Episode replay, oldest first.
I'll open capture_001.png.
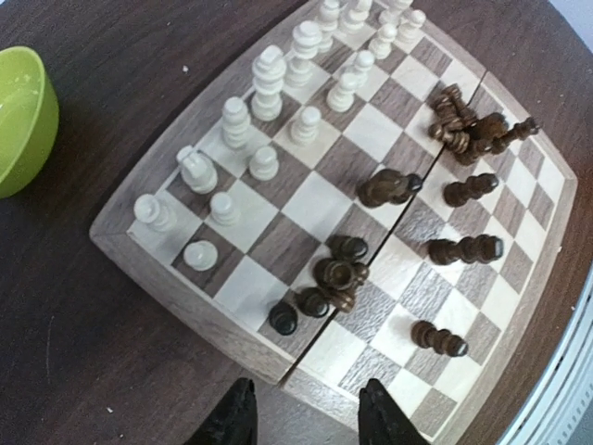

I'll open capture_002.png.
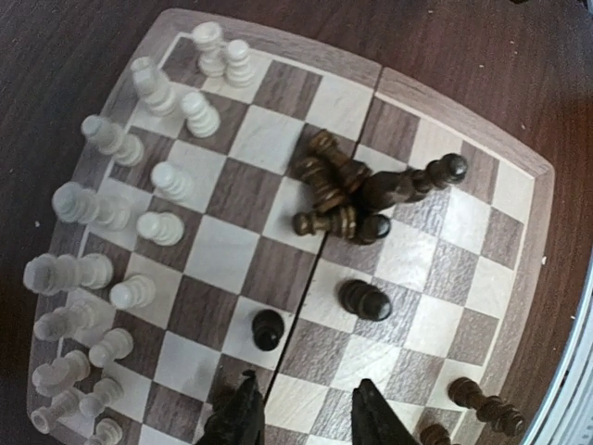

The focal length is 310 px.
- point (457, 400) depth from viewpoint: 14.4 cm.
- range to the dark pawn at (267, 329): 12.0 cm.
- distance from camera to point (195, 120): 13.4 cm.
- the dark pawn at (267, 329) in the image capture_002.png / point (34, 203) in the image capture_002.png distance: 18.5 cm.
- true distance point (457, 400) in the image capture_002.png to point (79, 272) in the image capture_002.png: 20.2 cm.
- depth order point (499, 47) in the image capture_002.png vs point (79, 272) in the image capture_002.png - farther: Point (499, 47) in the image capture_002.png.
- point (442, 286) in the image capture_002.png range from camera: 15.5 cm.
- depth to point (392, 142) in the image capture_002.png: 15.7 cm.
